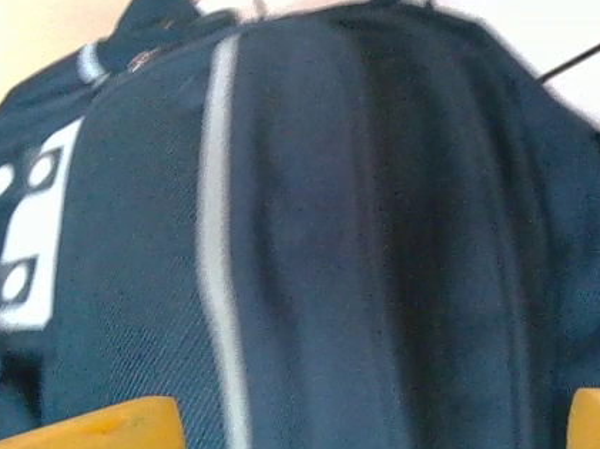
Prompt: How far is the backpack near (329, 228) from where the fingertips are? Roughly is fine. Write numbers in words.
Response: Nine centimetres.

